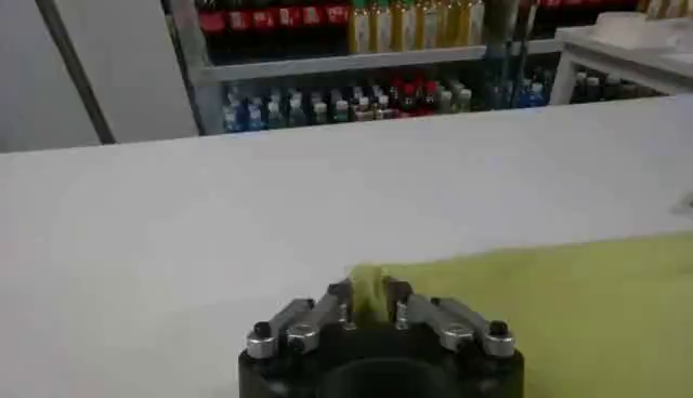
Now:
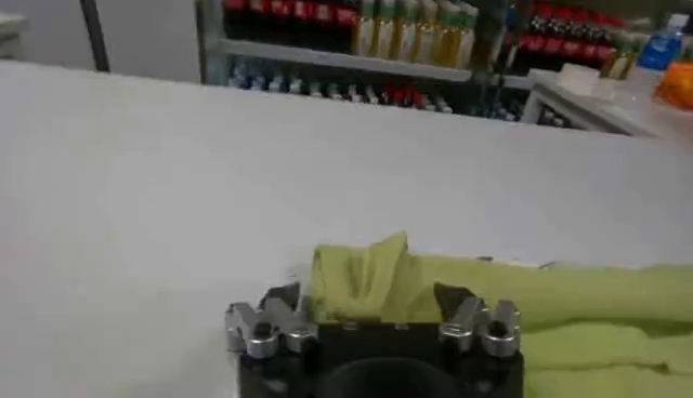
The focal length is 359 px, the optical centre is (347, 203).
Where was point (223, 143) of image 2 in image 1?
[217, 225]
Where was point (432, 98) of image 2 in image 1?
[446, 84]
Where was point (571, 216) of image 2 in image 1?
out of view
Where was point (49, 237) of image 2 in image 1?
out of view
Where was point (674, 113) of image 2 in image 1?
out of view
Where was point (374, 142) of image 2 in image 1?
[414, 176]
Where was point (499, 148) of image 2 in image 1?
[578, 148]
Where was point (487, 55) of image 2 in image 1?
[503, 23]
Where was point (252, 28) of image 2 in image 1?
[238, 49]
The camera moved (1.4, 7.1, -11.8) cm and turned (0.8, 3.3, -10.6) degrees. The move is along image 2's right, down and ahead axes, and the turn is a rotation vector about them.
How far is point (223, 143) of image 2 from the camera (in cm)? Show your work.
Same point in image 1: (217, 225)
Lens distortion: small
Corrected for the turn = (217, 225) rotated by (-0.8, -3.3, 10.6) degrees = (191, 204)
Disparity in y = 204 - 143 = 61 px
Pixels from centre = 204 - 203 = 1 px
Depth = (focal length * move down - pixels from centre * move ahead) / disparity = (359 * 7.1 - 1 * (-11.8)) / 61 = (2548.9 - (-11.8)) / 61 = 2560.7 / 61 = 42.0 cm
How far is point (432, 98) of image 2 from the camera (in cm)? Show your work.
Same point in image 1: (446, 84)
Lens distortion: small
Corrected for the turn = (446, 84) rotated by (-0.8, -3.3, 10.6) degrees = (443, 109)
Disparity in x = 443 - 432 = 11 px
Pixels from centre = 443 - 347 = 96 px
Depth = (focal length * move right - pixels from centre * move ahead) / disparity = (359 * 1.4 - 96 * (-11.8)) / 11 = (502.6 - (-1132.8)) / 11 = 1635.4 / 11 = 148.7 cm
